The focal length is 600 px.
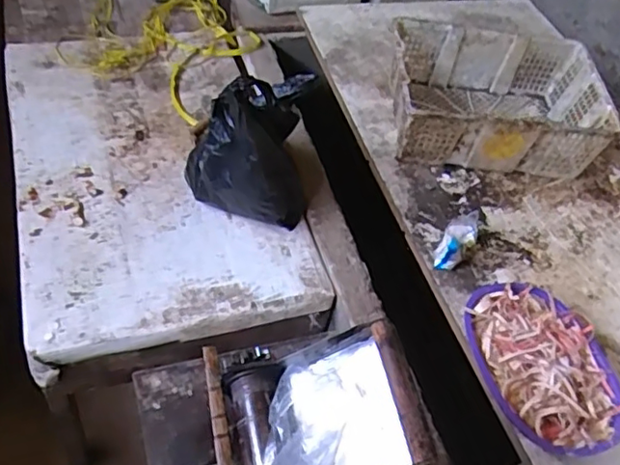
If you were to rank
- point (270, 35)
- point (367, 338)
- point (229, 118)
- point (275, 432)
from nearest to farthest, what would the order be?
point (275, 432) < point (367, 338) < point (229, 118) < point (270, 35)

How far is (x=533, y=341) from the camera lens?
0.978m

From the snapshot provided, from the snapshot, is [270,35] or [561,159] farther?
[270,35]

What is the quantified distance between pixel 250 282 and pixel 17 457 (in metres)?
0.728

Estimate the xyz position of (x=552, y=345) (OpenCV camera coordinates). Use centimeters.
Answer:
(39.0, 18.3, 97.1)

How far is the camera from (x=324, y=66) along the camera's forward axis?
5.018ft

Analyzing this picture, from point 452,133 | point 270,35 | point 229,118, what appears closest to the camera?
point 229,118

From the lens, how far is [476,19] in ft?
5.940

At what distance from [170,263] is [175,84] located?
519 mm

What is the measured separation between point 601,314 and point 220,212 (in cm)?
75.7

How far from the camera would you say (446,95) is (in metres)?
1.536

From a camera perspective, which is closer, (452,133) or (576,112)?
(452,133)

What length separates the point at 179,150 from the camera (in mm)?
1298

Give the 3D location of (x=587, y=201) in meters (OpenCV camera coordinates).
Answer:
(0.621, -0.070, 1.347)

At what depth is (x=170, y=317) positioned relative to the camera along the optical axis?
1.025 meters

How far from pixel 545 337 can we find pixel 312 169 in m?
0.588

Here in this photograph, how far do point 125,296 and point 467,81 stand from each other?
99.7cm

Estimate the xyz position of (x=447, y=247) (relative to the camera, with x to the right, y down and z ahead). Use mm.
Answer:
(258, 28, 1125)

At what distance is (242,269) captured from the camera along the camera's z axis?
3.627 feet

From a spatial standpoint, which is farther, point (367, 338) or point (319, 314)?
point (319, 314)

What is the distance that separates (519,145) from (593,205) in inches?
8.96

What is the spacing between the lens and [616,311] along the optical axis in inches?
45.33

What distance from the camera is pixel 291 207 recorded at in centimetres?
118.6
